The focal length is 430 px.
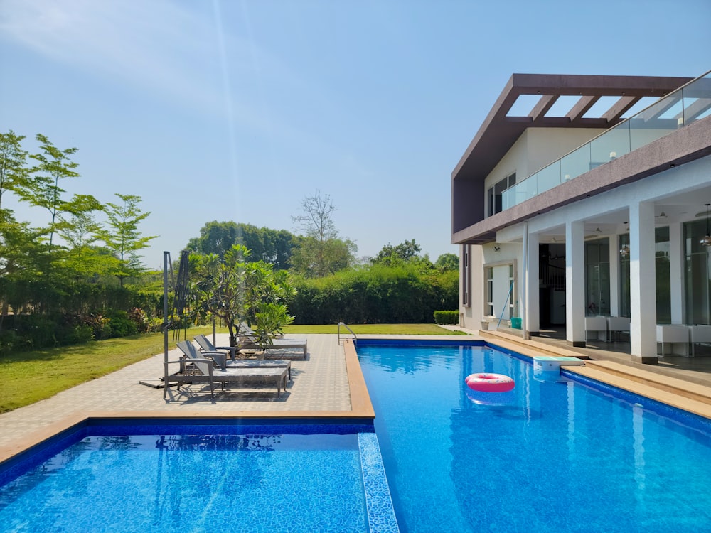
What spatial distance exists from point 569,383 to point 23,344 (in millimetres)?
13859

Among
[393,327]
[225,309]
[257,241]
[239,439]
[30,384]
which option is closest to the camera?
[239,439]

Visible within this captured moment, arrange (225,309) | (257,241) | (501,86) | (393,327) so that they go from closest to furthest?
(225,309), (501,86), (393,327), (257,241)

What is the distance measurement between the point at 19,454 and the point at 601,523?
5506 mm

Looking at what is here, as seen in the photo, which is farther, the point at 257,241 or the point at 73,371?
the point at 257,241

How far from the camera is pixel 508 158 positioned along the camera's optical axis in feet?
56.4

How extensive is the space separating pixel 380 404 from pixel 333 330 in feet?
37.9

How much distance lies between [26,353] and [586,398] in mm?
13190

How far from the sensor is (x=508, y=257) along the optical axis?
1698 centimetres

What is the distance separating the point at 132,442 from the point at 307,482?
2450mm

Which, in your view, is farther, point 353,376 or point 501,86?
point 501,86

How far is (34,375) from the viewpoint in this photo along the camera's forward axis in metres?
8.34

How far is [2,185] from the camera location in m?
13.8

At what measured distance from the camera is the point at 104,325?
14656mm

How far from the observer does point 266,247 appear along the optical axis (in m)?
58.5

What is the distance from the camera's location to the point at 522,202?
1338 centimetres

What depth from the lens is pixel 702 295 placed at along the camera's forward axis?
10086 millimetres

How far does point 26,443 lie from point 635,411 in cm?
828

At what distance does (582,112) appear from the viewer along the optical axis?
1405 cm

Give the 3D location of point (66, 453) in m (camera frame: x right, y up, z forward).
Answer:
(-3.27, -2.12, 4.90)

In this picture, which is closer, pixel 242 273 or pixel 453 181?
pixel 242 273

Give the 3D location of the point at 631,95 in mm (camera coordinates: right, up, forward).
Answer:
(8087, 5006, 12664)

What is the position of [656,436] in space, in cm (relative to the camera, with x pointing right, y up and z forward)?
(406, -230, 583)
